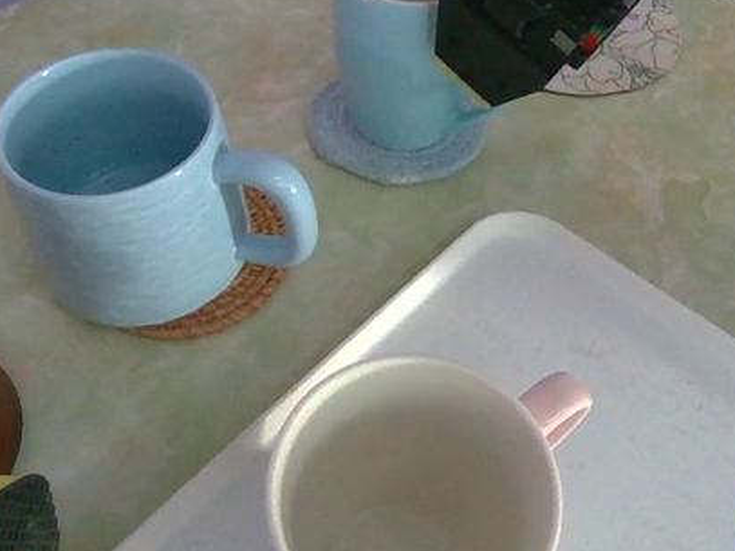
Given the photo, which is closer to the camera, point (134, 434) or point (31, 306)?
point (134, 434)

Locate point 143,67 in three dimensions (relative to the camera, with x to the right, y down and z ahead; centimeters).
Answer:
(-10.1, -9.4, 31.8)

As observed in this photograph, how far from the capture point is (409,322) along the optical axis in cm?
34.6

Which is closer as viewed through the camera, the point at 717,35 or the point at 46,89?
the point at 46,89

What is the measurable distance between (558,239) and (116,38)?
0.32 m

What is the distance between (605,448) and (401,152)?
0.643 ft

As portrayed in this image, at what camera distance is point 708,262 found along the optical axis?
0.38 meters

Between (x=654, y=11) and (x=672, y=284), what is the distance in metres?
0.25

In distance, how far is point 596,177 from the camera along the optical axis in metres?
0.41

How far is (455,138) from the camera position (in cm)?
41.7

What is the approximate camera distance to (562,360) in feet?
1.11

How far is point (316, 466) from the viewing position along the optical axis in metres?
0.23

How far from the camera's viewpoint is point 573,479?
303mm

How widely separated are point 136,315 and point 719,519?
0.876 feet

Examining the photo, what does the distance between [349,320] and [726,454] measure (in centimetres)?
18.2

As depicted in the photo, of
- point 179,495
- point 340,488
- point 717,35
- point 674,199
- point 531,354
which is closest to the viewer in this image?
point 340,488

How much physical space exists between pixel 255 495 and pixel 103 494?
0.204ft

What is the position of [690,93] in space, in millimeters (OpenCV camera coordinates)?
(217, -122, 464)

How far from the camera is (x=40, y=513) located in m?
0.10

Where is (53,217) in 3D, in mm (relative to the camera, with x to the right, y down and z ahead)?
(-122, -23, 277)

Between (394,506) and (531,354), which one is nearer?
(394,506)

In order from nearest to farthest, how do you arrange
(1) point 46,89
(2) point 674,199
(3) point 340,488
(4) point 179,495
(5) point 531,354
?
(3) point 340,488
(4) point 179,495
(1) point 46,89
(5) point 531,354
(2) point 674,199

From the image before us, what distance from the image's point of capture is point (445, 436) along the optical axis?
0.24 metres
